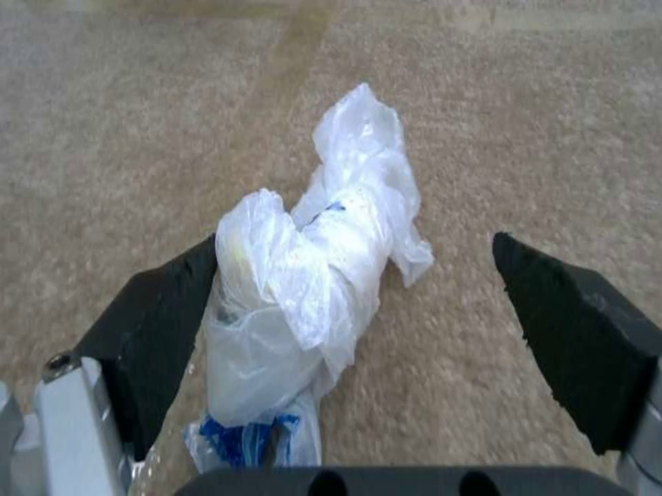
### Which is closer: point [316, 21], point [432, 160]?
Should be point [432, 160].

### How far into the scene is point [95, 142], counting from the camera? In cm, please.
26.6 centimetres.

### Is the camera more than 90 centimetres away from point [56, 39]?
no

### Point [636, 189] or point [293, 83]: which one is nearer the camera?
Closer: point [636, 189]

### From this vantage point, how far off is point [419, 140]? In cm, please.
Estimated at 24.5 centimetres.

